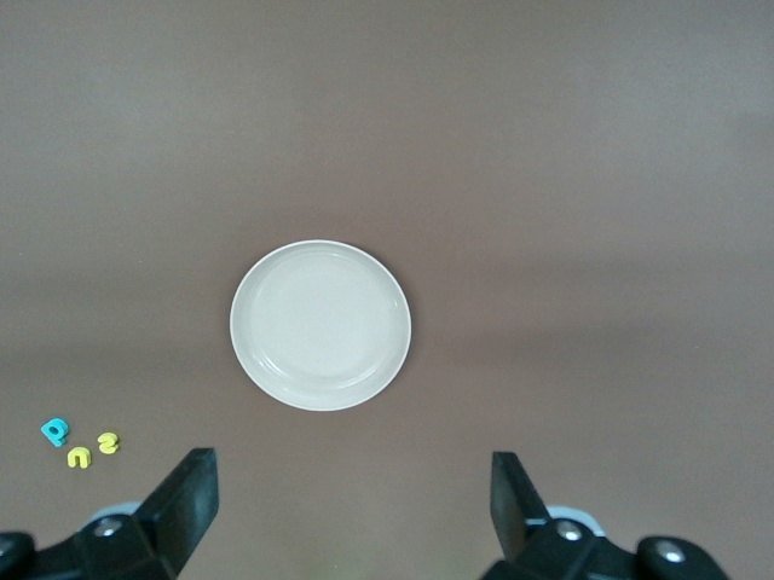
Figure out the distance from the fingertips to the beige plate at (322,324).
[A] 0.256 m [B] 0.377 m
[B]
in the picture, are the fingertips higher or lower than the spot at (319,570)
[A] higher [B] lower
[A]
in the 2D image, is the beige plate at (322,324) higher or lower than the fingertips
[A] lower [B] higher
[B]
